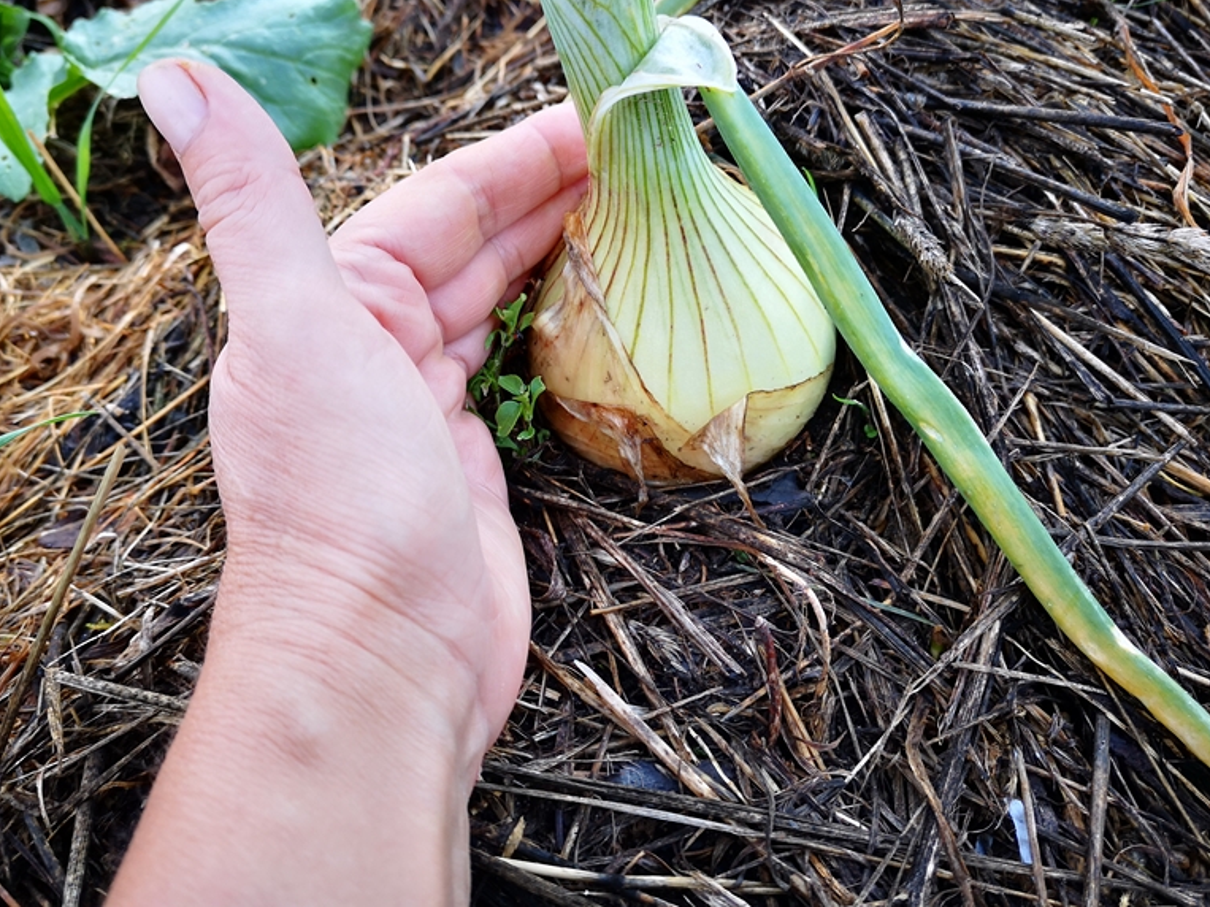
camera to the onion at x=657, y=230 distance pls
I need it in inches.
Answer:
13.2 inches
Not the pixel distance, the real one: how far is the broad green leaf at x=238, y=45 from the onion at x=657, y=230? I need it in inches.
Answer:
9.8 inches
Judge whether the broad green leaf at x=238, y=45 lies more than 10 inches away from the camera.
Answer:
yes
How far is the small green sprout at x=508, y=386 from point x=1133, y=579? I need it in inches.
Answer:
7.0 inches
